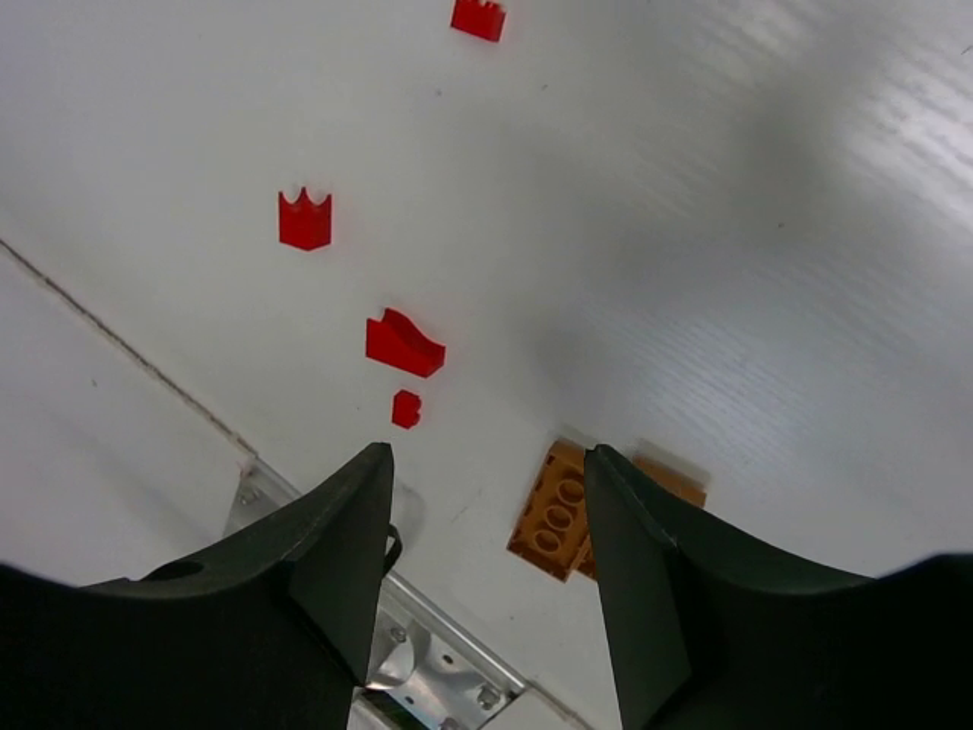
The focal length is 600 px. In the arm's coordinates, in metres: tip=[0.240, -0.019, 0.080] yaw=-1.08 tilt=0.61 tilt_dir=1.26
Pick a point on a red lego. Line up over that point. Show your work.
Red lego: pixel (306, 221)
Going straight down, the gripper lands at: (600, 332)
Offset right in the picture: about -0.130 m
Offset up in the picture: about 0.033 m
Picture right, in the arm's axes = (cos(yaw), sin(yaw)) = (cos(-1.08), sin(-1.08)) = (0.471, -0.882)
Picture up, in the arm's axes = (-sin(yaw), cos(yaw)) = (0.882, 0.471)
Move = offset right * picture right + offset up * picture up = -0.130 * (0.471, -0.882) + 0.033 * (0.882, 0.471) = (-0.032, 0.130) m
New position = tip + move = (0.240, -0.019) + (-0.032, 0.130) = (0.208, 0.111) m
Distance to move = sqrt((-0.032)^2 + 0.130^2) = 0.134 m
Lined up to begin with (within 0.02 m)? 0.134 >= 0.02, so no
